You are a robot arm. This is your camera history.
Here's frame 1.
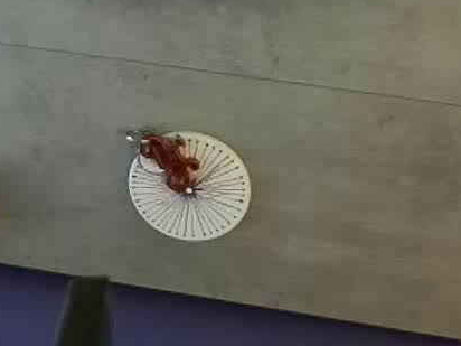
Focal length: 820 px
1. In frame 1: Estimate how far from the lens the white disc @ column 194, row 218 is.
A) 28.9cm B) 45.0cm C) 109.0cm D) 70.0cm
D
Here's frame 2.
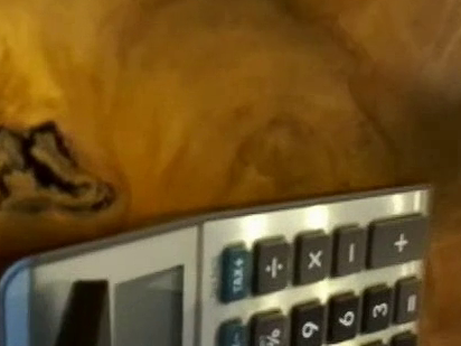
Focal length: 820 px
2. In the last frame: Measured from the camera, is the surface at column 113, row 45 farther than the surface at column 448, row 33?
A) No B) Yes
A
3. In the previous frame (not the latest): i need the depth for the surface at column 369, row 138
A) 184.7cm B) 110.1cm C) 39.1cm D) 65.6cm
D
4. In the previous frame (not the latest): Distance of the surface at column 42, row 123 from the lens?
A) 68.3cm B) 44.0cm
A
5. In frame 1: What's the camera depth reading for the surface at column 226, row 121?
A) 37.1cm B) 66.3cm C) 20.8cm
B
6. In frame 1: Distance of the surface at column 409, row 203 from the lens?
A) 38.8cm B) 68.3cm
B
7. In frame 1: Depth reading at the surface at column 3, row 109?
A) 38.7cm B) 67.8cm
B
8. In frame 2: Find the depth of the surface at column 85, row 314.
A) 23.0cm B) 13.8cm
B
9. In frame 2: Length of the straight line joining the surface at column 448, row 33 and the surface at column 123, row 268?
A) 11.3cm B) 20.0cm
A
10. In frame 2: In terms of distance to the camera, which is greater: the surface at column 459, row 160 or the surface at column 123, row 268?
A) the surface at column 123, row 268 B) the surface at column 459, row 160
B
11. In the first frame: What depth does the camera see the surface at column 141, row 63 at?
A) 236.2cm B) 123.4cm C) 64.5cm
C
